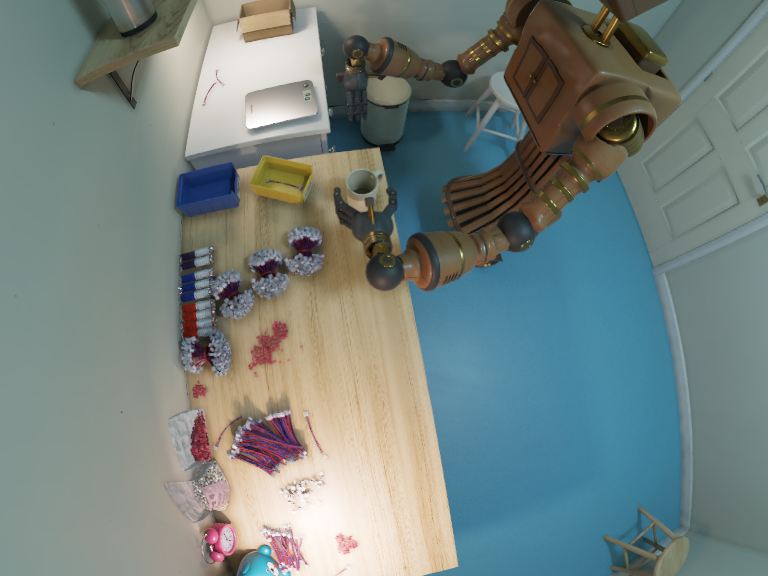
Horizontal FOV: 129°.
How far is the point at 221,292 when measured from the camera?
772 millimetres

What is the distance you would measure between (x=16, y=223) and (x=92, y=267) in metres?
0.190

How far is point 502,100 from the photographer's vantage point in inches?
57.29

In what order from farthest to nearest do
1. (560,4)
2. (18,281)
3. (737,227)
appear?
1. (737,227)
2. (560,4)
3. (18,281)

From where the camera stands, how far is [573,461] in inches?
57.58

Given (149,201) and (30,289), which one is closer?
(30,289)

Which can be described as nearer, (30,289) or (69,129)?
(30,289)

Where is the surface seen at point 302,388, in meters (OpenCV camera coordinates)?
(-0.193, 0.238, 0.767)

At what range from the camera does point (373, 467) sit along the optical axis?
732 mm

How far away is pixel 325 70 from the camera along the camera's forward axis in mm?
1489

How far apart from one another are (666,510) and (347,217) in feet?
8.825

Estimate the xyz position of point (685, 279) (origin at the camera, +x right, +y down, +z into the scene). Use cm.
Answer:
(185.9, -5.2, 151.8)

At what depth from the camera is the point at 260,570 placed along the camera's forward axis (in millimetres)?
564

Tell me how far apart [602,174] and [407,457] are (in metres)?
0.788

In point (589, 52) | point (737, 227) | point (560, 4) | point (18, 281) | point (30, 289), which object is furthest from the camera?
point (737, 227)

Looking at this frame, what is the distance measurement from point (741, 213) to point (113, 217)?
8.102 feet

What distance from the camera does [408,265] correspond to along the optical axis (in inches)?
25.97

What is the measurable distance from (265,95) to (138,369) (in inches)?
33.37

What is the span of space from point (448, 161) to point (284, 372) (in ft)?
5.034

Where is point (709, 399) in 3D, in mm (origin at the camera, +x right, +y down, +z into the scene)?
(1996, 684, 1322)

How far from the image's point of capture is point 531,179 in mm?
1142

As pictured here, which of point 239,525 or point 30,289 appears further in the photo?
point 239,525

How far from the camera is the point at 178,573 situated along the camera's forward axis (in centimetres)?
42.1
